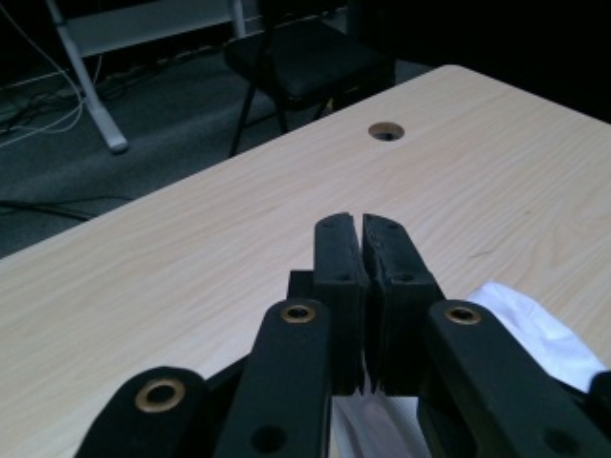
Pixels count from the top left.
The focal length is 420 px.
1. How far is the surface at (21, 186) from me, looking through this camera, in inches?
Approximately 62.0 inches.
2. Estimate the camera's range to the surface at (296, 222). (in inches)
Approximately 17.8 inches.
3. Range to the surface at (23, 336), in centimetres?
Approximately 36.8 centimetres.
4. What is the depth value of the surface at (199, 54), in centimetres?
Approximately 236.1 centimetres.
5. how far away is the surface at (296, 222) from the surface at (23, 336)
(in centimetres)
Approximately 27.0 centimetres.
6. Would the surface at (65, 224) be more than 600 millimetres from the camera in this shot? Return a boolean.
True
